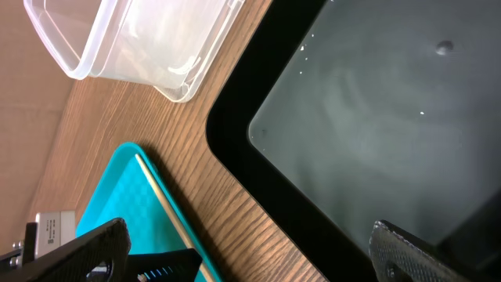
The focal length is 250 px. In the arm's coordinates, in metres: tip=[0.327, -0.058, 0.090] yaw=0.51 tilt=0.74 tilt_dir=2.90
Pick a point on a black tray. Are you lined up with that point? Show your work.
Black tray: pixel (327, 247)
Spot straight below the gripper: (327, 196)
Offset right in the picture ≈ 0.005 m
Offset up in the picture ≈ -0.028 m
Picture right, in the arm's axes = (cos(yaw), sin(yaw)) = (cos(0.51), sin(0.51)) = (0.873, 0.488)
Picture up, in the arm's axes = (-sin(yaw), cos(yaw)) = (-0.488, 0.873)
Move = offset right × picture right + offset up × picture up = 0.005 × (0.873, 0.488) + (-0.028) × (-0.488, 0.873) = (0.018, -0.022) m
New position = tip + move = (0.327, -0.058) + (0.018, -0.022) = (0.345, -0.080) m
Length of the move = √(0.018² + (-0.022)²) = 0.028 m
Lined up (within 0.02 m)? 0.028 ≥ 0.02, so no
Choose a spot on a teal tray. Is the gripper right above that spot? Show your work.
Teal tray: pixel (124, 199)
Spot straight below the gripper: (327, 196)
Offset right in the picture ≈ -0.261 m
Offset up in the picture ≈ -0.030 m
Picture right, in the arm's axes = (cos(yaw), sin(yaw)) = (cos(0.51), sin(0.51)) = (0.873, 0.488)
Picture up, in the arm's axes = (-sin(yaw), cos(yaw)) = (-0.488, 0.873)
Move = offset right × picture right + offset up × picture up = -0.261 × (0.873, 0.488) + (-0.030) × (-0.488, 0.873) = (-0.213, -0.154) m
New position = tip + move = (0.327, -0.058) + (-0.213, -0.154) = (0.114, -0.212) m
Length of the move = √((-0.213)² + (-0.154)²) = 0.263 m
Lined up (within 0.02 m)? 0.263 ≥ 0.02, so no
